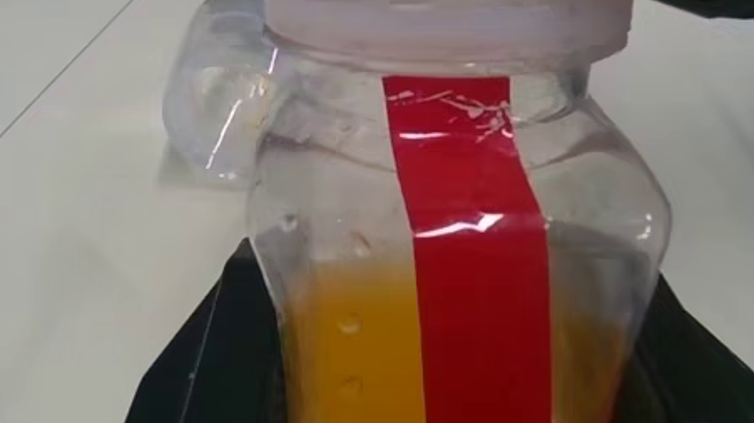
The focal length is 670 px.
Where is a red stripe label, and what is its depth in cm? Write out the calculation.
Location: (475, 219)
Endpoints: (422, 332), (548, 320)
Apparent size = sqrt((548 - 422)^2 + (332 - 320)^2) = 127 px
Physical size ≈ 1.1 cm
Distance from the camera = focal length * physical size / apparent size = 670 * 1.1 / 127 = 5.8 cm
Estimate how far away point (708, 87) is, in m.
0.35
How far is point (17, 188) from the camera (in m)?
0.28
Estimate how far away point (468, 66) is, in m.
0.07
